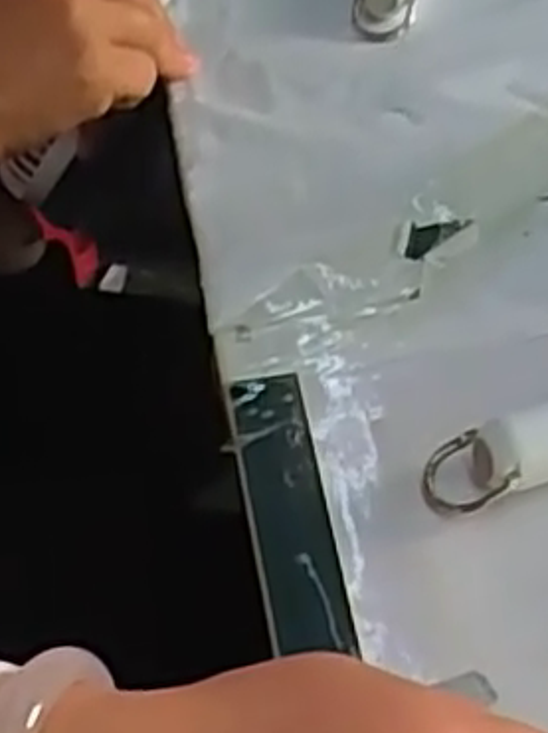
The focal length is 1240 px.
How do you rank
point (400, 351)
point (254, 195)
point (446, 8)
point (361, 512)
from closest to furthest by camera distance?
point (361, 512) < point (400, 351) < point (254, 195) < point (446, 8)

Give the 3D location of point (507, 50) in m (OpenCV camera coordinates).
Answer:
(0.112, -0.148, 0.610)

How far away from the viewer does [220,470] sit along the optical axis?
0.814 meters

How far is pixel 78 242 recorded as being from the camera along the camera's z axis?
5.291 feet

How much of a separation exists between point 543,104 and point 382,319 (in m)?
0.164

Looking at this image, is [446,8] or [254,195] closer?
[254,195]

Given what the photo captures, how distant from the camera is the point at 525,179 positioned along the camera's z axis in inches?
20.73

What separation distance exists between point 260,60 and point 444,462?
0.282 meters

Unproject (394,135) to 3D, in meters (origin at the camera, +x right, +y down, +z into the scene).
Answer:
(0.054, -0.099, 0.560)

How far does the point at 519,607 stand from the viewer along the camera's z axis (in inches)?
14.26

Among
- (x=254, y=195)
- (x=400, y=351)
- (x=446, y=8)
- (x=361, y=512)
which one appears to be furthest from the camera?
(x=446, y=8)

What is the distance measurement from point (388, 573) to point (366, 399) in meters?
0.080

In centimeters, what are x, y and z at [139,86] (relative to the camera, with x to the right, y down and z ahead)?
(-5.6, -11.6, 55.5)

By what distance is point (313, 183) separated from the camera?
20.96 inches

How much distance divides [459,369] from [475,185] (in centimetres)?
11.4

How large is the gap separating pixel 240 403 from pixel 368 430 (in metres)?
0.047

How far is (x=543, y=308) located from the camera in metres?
0.464

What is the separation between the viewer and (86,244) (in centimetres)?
163.7

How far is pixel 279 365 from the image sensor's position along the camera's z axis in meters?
0.449

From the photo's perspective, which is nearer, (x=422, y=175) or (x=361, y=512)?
(x=361, y=512)

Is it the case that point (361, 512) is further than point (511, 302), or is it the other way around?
point (511, 302)

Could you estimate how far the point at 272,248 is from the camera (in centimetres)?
49.5

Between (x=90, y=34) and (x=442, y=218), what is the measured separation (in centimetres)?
16.0
